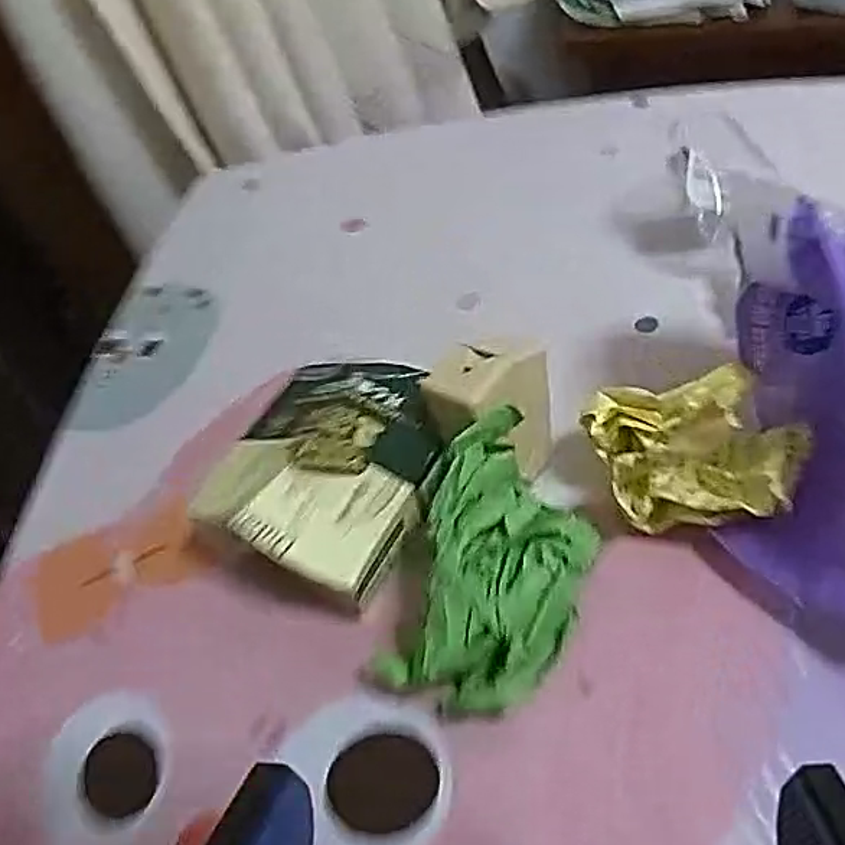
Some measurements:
[request] If the gold foil wrapper were shoved to the left across the picture, would it head toward the edge or the middle?
[reply] The middle.
[request] Should a planner that only sees the right half of the picture be able to grasp the gold foil wrapper?
[reply] Yes.
